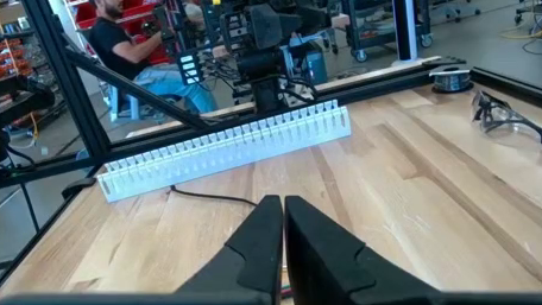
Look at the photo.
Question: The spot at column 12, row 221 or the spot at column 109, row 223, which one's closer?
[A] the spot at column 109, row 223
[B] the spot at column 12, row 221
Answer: [A]

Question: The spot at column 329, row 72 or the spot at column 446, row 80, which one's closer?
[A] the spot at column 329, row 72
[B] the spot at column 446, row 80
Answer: [B]

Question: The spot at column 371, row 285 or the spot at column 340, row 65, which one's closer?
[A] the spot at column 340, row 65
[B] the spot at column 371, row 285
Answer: [B]

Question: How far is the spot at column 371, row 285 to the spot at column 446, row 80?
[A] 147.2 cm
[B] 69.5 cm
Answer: [B]

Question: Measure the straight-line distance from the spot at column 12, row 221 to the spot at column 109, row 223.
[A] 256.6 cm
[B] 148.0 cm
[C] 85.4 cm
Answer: [A]

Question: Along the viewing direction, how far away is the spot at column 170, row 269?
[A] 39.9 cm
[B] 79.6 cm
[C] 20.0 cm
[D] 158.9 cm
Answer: [A]

